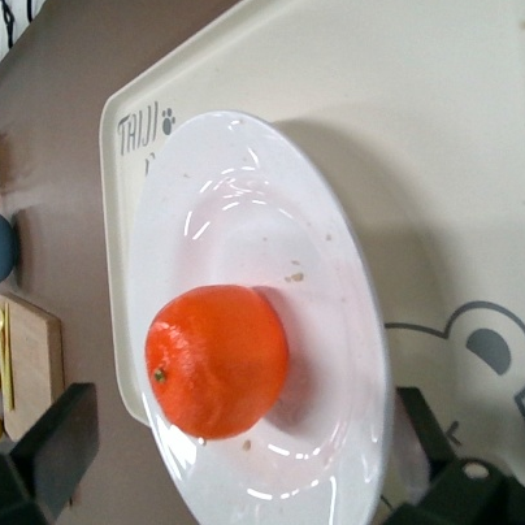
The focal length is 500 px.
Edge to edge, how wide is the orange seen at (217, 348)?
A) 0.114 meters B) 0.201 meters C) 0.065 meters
C

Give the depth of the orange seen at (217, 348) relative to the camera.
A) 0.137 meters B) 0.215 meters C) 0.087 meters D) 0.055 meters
B

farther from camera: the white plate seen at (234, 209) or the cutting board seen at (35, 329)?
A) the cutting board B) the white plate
A

